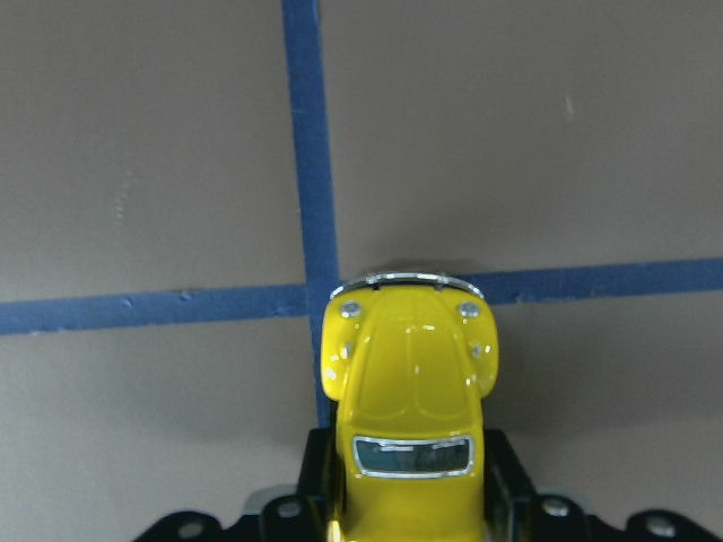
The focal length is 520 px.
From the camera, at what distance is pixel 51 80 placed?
5.56 inches

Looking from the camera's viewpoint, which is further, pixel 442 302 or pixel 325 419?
pixel 325 419

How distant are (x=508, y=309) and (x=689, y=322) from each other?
0.182 feet

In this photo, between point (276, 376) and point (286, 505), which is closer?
point (286, 505)

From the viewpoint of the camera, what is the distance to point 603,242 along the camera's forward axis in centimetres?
15.2

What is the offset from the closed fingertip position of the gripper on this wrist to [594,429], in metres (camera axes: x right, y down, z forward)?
(0.058, -0.009, 0.000)

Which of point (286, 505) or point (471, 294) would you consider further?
point (471, 294)

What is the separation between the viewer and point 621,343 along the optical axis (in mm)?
157

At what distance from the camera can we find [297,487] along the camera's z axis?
12.4 cm

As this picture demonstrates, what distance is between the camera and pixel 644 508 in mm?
165

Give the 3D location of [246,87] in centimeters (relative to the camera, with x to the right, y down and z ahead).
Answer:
(-3.3, -5.0, 14.3)

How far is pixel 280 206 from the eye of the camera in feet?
0.485

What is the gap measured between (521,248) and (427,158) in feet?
0.124

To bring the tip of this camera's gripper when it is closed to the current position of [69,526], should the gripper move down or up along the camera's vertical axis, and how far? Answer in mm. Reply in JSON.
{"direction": "down", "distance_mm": 20}

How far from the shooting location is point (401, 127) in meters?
0.146

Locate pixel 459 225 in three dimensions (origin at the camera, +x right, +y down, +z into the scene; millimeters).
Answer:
(27, -13, 150)

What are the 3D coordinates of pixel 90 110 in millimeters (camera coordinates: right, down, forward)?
(-75, -44, 143)

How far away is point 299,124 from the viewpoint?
0.476ft

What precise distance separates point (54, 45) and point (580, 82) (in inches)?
5.67

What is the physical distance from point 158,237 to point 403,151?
0.241ft

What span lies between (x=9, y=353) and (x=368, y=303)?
106 millimetres

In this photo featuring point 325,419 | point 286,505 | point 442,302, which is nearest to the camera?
point 286,505

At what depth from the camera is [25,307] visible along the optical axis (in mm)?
149

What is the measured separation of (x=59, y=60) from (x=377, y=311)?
0.109 m

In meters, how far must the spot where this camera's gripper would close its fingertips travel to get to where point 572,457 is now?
0.052

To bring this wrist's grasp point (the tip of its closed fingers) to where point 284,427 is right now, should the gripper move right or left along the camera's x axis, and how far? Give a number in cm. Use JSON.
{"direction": "left", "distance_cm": 3.7}

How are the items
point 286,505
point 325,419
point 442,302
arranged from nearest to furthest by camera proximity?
point 286,505 → point 442,302 → point 325,419
